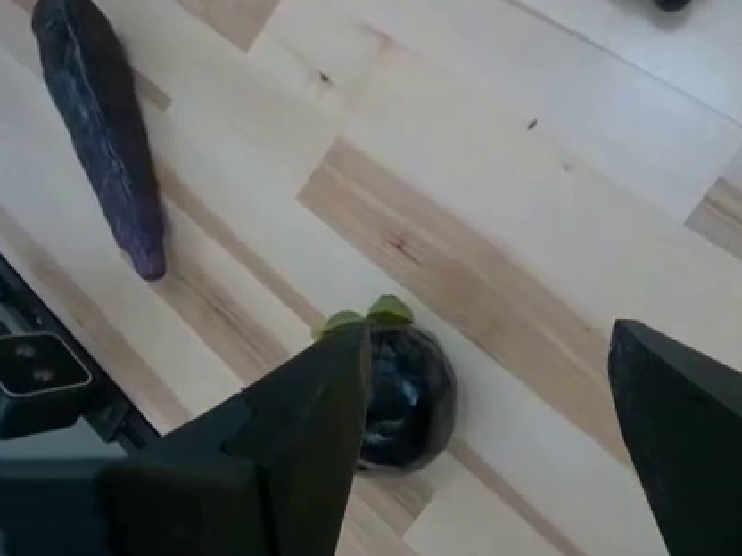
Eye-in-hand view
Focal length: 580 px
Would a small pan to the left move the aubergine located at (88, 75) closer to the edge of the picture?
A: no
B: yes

A

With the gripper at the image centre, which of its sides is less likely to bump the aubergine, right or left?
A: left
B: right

B

